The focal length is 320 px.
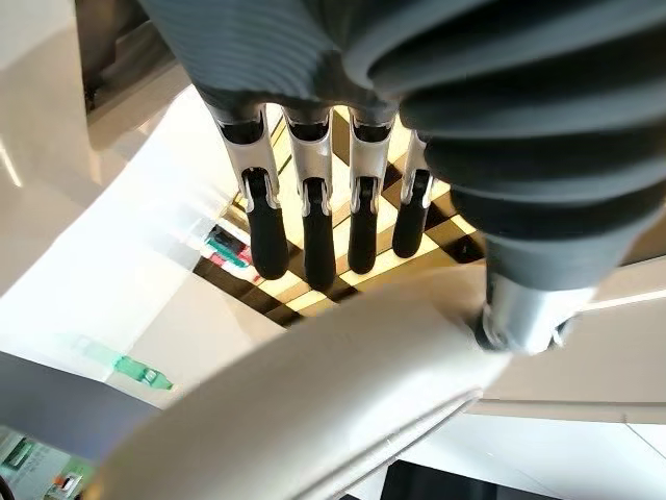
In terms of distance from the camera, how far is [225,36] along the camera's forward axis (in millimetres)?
67

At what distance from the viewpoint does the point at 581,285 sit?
6.9cm

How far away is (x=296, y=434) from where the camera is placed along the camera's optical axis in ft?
0.310

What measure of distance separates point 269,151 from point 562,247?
10.2 cm

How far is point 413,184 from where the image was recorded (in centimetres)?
15.1

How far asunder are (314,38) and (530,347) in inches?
3.66

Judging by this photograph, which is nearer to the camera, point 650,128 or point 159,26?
point 650,128

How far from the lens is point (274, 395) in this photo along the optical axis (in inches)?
3.83

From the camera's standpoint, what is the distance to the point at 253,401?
97 mm

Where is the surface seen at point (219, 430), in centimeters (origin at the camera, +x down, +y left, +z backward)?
(4.6, 3.4, -9.7)

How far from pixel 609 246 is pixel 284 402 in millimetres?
85

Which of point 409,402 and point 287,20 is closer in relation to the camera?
point 287,20

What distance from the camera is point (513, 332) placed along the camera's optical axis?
0.292 ft

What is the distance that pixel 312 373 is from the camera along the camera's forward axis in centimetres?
10.0

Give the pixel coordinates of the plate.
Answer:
[311,407]

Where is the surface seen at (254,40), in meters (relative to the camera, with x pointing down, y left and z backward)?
(-0.047, 0.017, -0.066)

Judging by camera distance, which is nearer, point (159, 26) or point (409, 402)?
point (159, 26)

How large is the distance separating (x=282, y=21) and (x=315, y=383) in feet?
0.289
